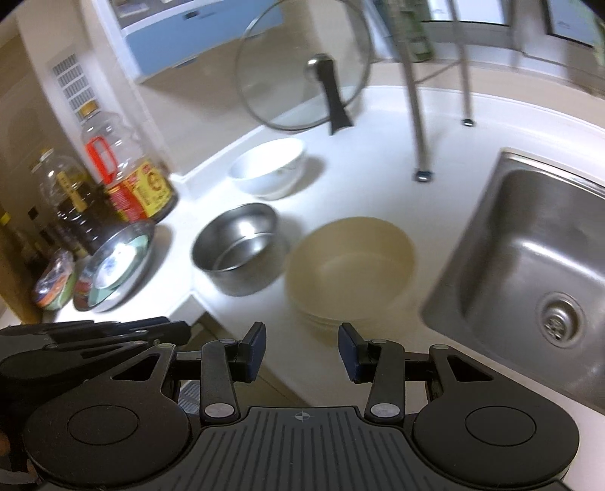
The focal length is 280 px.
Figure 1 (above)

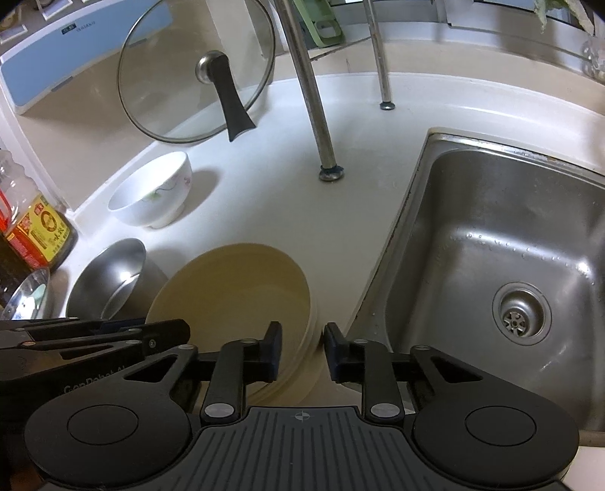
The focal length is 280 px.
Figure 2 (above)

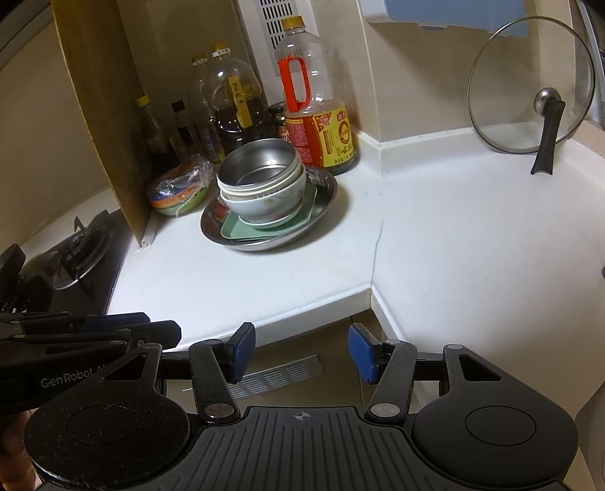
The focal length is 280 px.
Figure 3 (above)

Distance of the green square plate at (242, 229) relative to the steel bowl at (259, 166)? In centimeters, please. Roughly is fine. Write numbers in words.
Ten centimetres.
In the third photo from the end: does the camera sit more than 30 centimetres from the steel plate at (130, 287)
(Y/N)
Y.
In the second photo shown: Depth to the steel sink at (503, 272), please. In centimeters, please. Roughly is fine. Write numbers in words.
Thirty-eight centimetres.
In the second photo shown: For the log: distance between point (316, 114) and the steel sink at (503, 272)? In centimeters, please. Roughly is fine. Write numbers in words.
Thirty-eight centimetres.
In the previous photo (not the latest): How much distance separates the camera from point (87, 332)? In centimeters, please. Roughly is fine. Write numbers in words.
Thirteen centimetres.
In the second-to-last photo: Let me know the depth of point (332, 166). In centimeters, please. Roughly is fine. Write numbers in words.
Thirty-one centimetres.
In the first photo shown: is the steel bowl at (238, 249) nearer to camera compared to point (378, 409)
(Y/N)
N.
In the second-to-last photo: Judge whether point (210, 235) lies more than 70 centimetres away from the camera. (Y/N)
N.
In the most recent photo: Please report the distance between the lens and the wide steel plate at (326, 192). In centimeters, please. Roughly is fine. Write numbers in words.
Forty-one centimetres.
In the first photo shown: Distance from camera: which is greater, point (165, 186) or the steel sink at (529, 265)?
Point (165, 186).
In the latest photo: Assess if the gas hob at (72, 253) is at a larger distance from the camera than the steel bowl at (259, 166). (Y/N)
Y.
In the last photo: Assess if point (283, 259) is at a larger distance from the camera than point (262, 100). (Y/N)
N.
